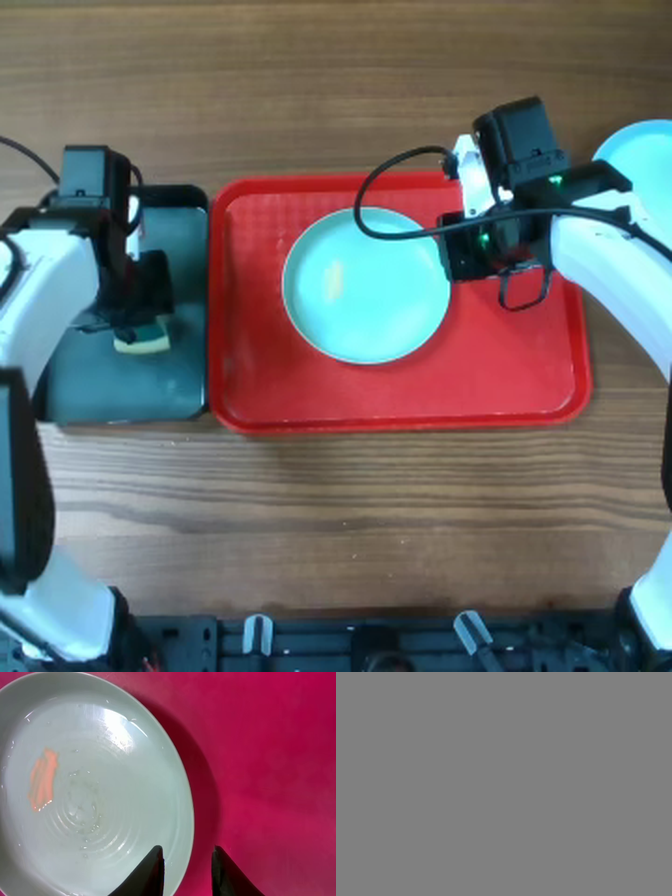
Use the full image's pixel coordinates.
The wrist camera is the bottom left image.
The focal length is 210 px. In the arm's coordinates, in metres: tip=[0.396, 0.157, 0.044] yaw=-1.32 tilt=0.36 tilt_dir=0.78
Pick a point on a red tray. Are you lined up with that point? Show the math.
Red tray: pixel (306, 759)
Where the gripper would land: (201, 821)
Offset right in the picture ~ 0.063 m
Offset up in the picture ~ 0.043 m
Picture right, in the arm's axes = (cos(yaw), sin(yaw)) = (cos(-1.32), sin(-1.32)) = (0.248, -0.969)
Picture up, in the arm's axes = (-sin(yaw), cos(yaw)) = (0.969, 0.248)
Move = offset right * picture right + offset up * picture up = 0.063 * (0.248, -0.969) + 0.043 * (0.969, 0.248) = (0.057, -0.050) m
Goal = tip + move = (0.396, 0.157) + (0.057, -0.050) = (0.453, 0.107) m
Length of the move = sqrt(0.057**2 + (-0.050)**2) = 0.076 m
Lined up (within 0.02 m)? 0.076 >= 0.02, so no
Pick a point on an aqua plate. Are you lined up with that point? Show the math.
Aqua plate: pixel (79, 779)
Where the gripper would land: (201, 821)
Offset right in the picture ~ -0.092 m
Offset up in the picture ~ 0.026 m
Picture right, in the arm's axes = (cos(yaw), sin(yaw)) = (cos(-1.32), sin(-1.32)) = (0.248, -0.969)
Picture up, in the arm's axes = (-sin(yaw), cos(yaw)) = (0.969, 0.248)
Move = offset right * picture right + offset up * picture up = -0.092 * (0.248, -0.969) + 0.026 * (0.969, 0.248) = (0.002, 0.096) m
Goal = tip + move = (0.396, 0.157) + (0.002, 0.096) = (0.398, 0.253) m
Length of the move = sqrt(0.002**2 + 0.096**2) = 0.096 m
Lined up (within 0.02 m)? 0.096 >= 0.02, so no
